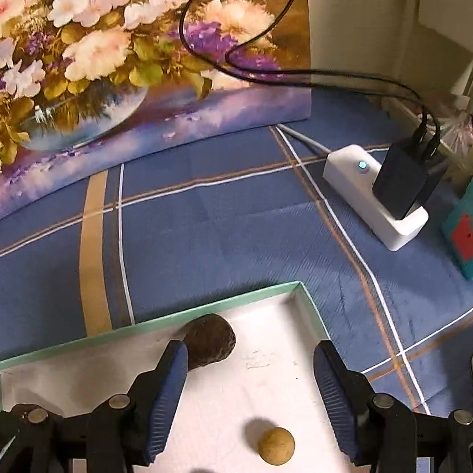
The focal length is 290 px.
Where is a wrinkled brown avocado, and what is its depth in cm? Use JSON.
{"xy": [209, 339], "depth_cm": 18.2}
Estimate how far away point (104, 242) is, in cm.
24.8
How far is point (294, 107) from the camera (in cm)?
31.4
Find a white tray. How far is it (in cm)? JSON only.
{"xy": [263, 387], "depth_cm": 19.3}
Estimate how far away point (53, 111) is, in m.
0.224
